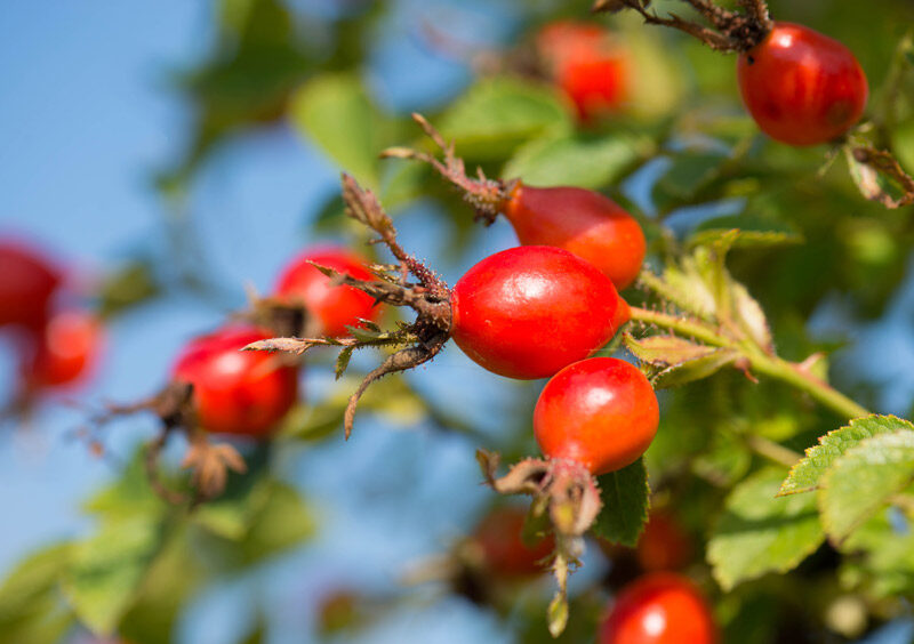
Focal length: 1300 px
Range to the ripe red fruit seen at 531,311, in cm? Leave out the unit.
14.1
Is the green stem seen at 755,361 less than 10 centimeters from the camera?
No
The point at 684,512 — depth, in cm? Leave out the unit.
20.4
